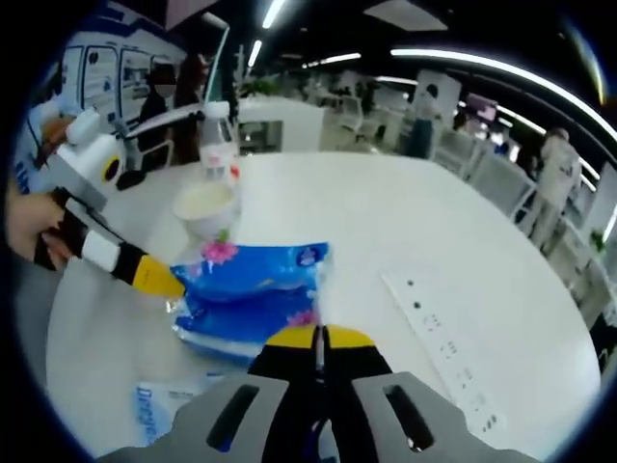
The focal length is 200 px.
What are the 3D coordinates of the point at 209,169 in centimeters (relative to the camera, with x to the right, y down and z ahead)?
(-14.3, -8.6, 23.1)

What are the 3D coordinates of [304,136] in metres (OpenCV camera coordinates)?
(-0.138, -0.941, 1.785)

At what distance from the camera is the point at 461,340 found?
0.178 m

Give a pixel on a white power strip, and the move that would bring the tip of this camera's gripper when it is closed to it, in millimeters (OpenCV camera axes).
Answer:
(443,323), offset (142, 53, 71)

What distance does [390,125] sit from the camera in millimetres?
3424

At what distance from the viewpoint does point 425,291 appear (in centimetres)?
23.4

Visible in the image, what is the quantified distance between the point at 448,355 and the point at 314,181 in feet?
1.284

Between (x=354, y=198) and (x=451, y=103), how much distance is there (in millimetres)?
4581

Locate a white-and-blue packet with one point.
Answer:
(164, 409)

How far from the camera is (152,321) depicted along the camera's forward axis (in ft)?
0.507

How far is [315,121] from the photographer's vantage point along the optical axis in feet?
5.636

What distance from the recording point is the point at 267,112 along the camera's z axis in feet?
5.090

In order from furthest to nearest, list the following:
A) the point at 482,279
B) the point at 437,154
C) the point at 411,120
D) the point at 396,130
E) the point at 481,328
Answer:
1. the point at 396,130
2. the point at 411,120
3. the point at 437,154
4. the point at 482,279
5. the point at 481,328

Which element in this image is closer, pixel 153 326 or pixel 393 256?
pixel 153 326

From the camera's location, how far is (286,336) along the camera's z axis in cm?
8.9

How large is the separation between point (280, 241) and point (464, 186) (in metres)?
0.683

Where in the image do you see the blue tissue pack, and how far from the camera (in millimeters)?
[254,272], 154 millimeters

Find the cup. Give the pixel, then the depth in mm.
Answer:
[205, 207], 193 mm

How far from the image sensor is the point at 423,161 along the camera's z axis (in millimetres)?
711

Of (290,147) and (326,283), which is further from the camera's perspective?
(290,147)

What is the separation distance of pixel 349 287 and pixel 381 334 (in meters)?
0.067
